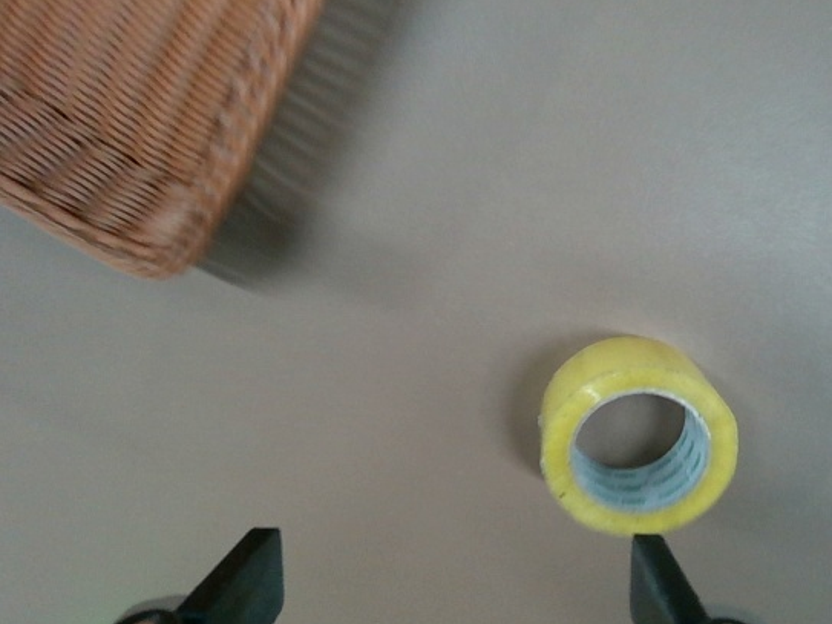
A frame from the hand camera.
Operator: Is the roll closer to the left or right edge of the photo?
Robot: right
Operator: If the image were flipped top to bottom before planning, on which side, right or left, would the roll appear?
Robot: right
Operator: If the hand sits mid-frame, which side of it, right or left, has more room to spare because of the brown basket at (144, 74)?
Robot: right
